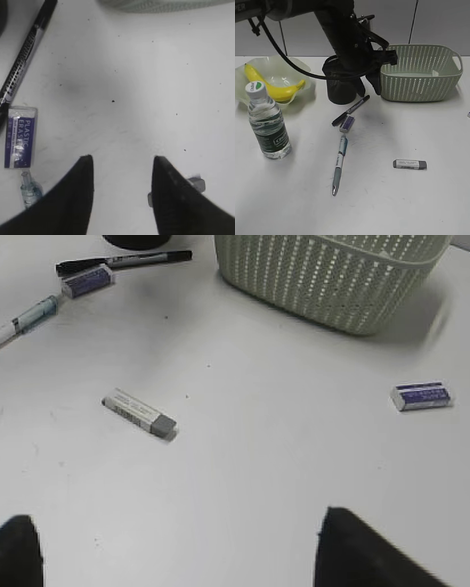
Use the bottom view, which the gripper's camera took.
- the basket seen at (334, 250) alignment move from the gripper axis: right 12.8 centimeters / up 2.5 centimeters
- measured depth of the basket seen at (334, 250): 44.7 centimeters
